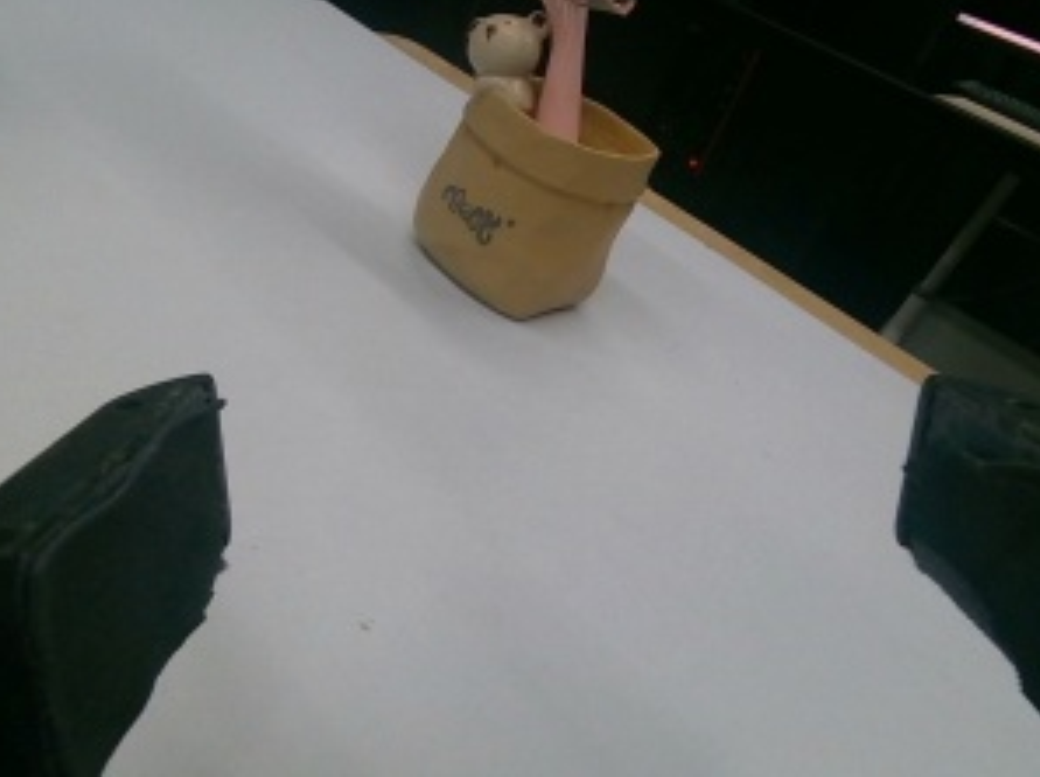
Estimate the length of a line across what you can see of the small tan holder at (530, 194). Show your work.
Real span ≈ 7.6 cm
Opposite edges: (442, 157), (612, 239)
Span in the image = √((612 - 442)² + (239 - 157)²) = 189 px
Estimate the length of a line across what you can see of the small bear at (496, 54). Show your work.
Real span ≈ 2.7 cm
Opposite edges: (466, 49), (538, 63)
Span in the image = √((538 - 466)² + (63 - 49)²) = 73 px
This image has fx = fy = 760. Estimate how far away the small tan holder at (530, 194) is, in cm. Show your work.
Distance = focal length × real span / span in the image = 760 × 7.6 / 189 = 30.6 cm
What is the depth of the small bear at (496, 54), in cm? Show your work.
Distance = focal length × real span / span in the image = 760 × 2.7 / 73 = 28.1 cm
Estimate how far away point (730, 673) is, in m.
0.200
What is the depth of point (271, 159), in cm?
35.8
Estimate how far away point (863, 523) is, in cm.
28.0
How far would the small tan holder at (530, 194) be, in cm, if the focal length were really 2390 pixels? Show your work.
Distance = focal length × real span / span in the image = 2390 × 7.6 / 189 = 96.1 cm
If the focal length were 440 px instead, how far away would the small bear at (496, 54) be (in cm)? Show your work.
Distance = focal length × real span / span in the image = 440 × 2.7 / 73 = 16.3 cm
